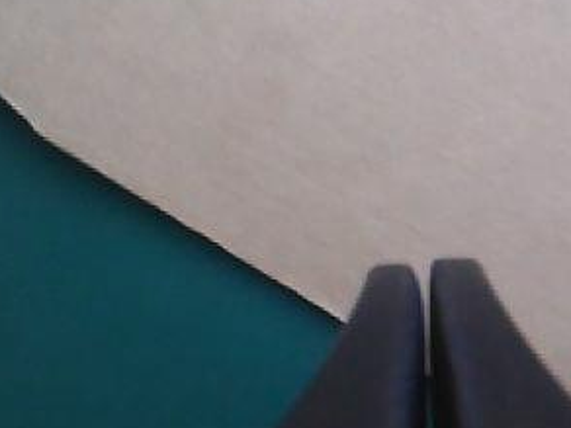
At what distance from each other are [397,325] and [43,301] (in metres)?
0.140

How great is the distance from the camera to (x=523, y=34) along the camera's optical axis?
0.210 metres

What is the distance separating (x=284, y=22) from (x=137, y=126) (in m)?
0.041

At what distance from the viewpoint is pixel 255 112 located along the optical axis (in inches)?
8.72

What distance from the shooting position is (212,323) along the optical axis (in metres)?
0.215

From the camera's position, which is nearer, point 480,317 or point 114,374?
point 480,317

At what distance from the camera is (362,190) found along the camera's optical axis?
8.35 inches

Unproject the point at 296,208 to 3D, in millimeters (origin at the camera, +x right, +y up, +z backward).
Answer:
(2, 1, -215)

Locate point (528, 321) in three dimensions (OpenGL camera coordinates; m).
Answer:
(0.050, -0.022, -0.199)

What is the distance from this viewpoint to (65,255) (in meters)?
0.226

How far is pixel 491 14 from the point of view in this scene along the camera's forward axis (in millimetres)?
212

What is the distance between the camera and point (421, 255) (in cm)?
20.7

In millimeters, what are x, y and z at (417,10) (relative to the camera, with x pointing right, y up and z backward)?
(30, 46, -216)

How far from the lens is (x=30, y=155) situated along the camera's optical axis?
9.14 inches

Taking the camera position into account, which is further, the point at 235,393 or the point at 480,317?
the point at 235,393

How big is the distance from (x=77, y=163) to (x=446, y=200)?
85 mm

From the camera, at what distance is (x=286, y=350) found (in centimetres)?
21.0

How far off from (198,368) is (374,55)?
77 millimetres

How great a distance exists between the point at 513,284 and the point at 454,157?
30 mm

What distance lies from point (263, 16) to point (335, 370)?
5.74 inches
